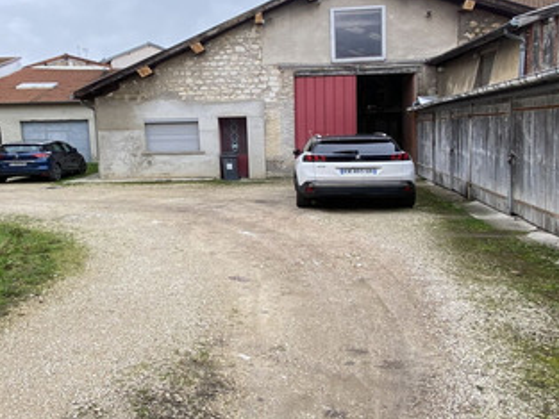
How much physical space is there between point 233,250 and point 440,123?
28.5 ft

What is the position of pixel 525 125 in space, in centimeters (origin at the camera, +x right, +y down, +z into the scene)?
(365, -134, 817)

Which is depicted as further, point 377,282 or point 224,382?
point 377,282

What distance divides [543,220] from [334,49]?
959cm

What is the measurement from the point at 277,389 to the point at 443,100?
10.1 m

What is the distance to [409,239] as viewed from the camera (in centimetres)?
714

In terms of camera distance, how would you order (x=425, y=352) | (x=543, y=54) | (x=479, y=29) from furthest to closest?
(x=479, y=29) → (x=543, y=54) → (x=425, y=352)

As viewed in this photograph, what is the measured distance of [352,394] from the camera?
3.15m

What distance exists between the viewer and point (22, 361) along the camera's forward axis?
10.9 feet

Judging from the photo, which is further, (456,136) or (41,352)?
(456,136)

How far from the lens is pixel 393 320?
436 centimetres

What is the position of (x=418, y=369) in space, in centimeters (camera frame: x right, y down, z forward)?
(85, 101, 350)

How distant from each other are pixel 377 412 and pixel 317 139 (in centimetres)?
677

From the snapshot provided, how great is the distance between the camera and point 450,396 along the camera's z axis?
10.4 feet

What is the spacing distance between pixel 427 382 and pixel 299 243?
12.1 feet

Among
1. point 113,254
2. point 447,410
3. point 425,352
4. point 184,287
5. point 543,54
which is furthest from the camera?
point 543,54

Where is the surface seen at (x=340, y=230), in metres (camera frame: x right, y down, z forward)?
(0.82, 0.27, 7.70)

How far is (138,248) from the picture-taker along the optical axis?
6515 mm

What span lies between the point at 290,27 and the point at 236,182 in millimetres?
5159

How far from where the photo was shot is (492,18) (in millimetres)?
15499

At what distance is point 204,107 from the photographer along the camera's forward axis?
15.7 meters

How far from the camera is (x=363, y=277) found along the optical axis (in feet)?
17.9

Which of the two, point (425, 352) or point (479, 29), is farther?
point (479, 29)
